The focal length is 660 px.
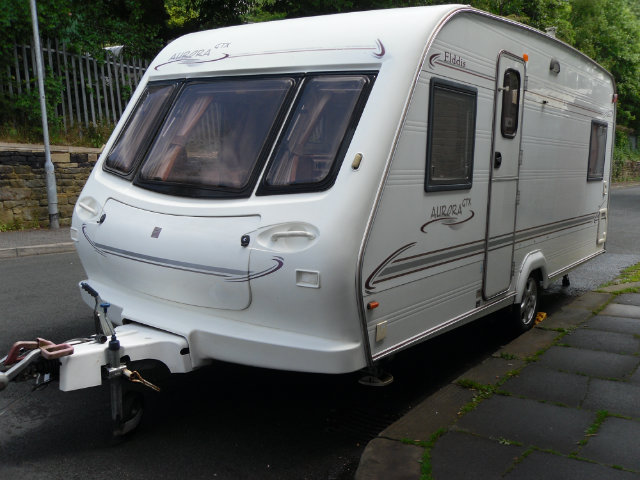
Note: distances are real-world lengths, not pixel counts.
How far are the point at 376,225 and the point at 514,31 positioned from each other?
101 inches

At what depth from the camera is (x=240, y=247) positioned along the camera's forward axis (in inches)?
148

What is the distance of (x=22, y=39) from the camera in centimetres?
1252

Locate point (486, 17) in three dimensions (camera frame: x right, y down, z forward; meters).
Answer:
(1.22, -1.63, 4.83)

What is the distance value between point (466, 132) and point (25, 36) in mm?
10732

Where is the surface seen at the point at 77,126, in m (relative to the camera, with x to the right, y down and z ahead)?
(-4.95, -2.32, 13.47)

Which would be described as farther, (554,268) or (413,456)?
(554,268)

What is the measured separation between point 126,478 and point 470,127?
10.5 feet

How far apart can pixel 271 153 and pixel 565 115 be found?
381cm

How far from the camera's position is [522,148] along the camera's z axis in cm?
558

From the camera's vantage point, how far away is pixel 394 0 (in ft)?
49.3

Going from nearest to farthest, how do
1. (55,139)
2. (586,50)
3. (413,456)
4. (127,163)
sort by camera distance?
(413,456)
(127,163)
(55,139)
(586,50)

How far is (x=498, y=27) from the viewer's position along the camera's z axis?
5027 mm

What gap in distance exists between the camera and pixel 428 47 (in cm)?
409

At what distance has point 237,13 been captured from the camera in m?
16.1

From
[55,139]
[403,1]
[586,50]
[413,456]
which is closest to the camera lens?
[413,456]

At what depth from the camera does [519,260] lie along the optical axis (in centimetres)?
577

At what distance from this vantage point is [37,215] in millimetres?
12328

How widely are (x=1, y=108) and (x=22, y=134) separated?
0.59 meters

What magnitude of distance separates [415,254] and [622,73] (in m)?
35.7

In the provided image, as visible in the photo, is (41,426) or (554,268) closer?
(41,426)

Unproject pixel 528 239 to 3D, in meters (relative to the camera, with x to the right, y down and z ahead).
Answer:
(1.87, 0.00, 5.91)

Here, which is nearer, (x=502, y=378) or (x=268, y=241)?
(x=268, y=241)
